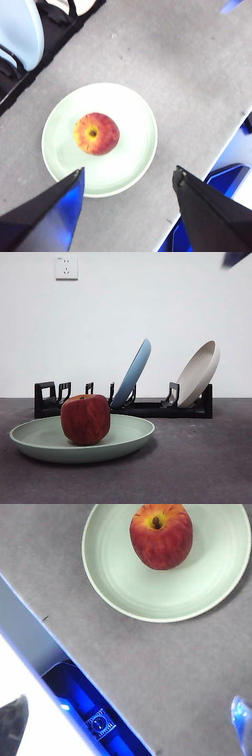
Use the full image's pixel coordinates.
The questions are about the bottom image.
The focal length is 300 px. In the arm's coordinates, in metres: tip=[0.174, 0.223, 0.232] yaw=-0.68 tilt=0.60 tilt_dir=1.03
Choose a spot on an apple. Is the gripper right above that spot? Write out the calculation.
Apple: pixel (160, 534)
Spot straight below the gripper: (148, 710)
Error right in the picture ≈ 0.015 m
Error up in the picture ≈ 0.180 m
Picture right, in the arm's axes = (cos(yaw), sin(yaw)) = (cos(-0.68), sin(-0.68)) = (0.778, -0.629)
Picture up, in the arm's axes = (-sin(yaw), cos(yaw)) = (0.629, 0.778)
Move = error right × picture right + error up × picture up = 0.015 × (0.778, -0.629) + 0.180 × (0.629, 0.778) = (0.125, 0.131) m
New position = tip + move = (0.174, 0.223) + (0.125, 0.131) = (0.299, 0.354) m
Length of the move = √(0.125² + 0.131²) = 0.181 m
Lined up (within 0.02 m)? 0.181 ≥ 0.02, so no
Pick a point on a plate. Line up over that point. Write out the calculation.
Plate: pixel (206, 576)
Spot straight below the gripper: (148, 710)
Error right in the picture ≈ 0.072 m
Error up in the picture ≈ 0.162 m
Picture right, in the arm's axes = (cos(yaw), sin(yaw)) = (cos(-0.68), sin(-0.68)) = (0.778, -0.629)
Picture up, in the arm's axes = (-sin(yaw), cos(yaw)) = (0.629, 0.778)
Move = error right × picture right + error up × picture up = 0.072 × (0.778, -0.629) + 0.162 × (0.629, 0.778) = (0.158, 0.081) m
New position = tip + move = (0.174, 0.223) + (0.158, 0.081) = (0.332, 0.304) m
Length of the move = √(0.158² + 0.081²) = 0.178 m
Already lined up (within 0.02 m)? 0.178 ≥ 0.02, so no
